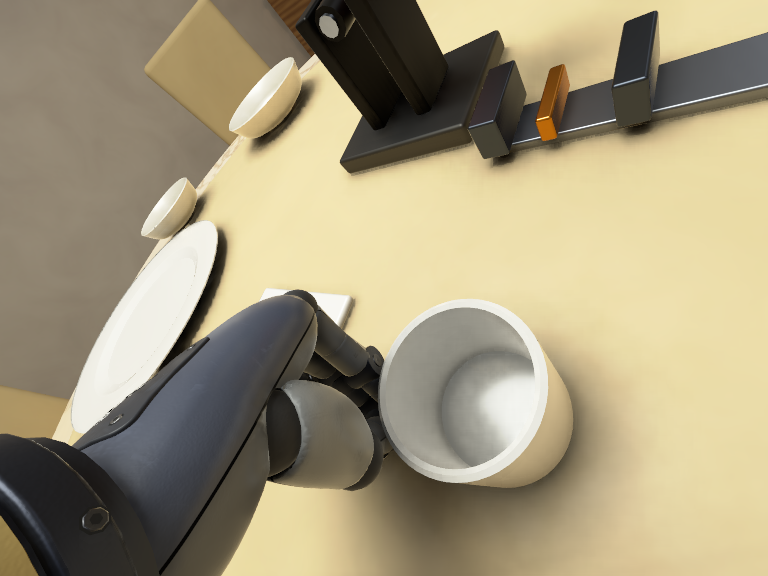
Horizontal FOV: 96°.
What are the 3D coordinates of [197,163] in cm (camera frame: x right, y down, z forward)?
(-145.0, -96.8, 268.3)

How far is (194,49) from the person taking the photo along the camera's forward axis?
1.645m

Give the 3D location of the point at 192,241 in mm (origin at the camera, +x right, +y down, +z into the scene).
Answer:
(-310, -75, 558)

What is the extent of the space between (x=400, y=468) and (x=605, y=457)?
0.098 m

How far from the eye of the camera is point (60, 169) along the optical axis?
2.111 m

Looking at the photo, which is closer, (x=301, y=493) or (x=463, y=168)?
(x=301, y=493)

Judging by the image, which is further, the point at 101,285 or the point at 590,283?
the point at 101,285

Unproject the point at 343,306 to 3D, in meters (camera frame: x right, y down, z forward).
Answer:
(-0.031, 0.014, 0.268)

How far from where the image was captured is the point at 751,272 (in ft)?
0.458

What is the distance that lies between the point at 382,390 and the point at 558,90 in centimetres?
21.4

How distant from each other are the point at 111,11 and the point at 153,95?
50.3 cm

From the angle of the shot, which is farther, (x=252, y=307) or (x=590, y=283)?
(x=590, y=283)

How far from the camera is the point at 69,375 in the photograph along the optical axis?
218.7 centimetres

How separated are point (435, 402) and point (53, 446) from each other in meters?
0.149

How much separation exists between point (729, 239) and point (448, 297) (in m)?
0.133

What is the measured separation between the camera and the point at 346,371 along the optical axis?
0.513ft

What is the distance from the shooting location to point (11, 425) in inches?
47.01

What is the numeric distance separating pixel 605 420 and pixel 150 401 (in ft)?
0.535

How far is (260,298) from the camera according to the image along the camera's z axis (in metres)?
0.351

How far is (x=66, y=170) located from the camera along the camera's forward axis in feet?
6.991

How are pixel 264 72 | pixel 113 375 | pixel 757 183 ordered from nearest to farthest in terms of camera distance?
pixel 757 183 < pixel 113 375 < pixel 264 72

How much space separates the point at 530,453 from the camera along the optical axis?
0.114 metres

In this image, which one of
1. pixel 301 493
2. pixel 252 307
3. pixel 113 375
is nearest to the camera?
pixel 252 307
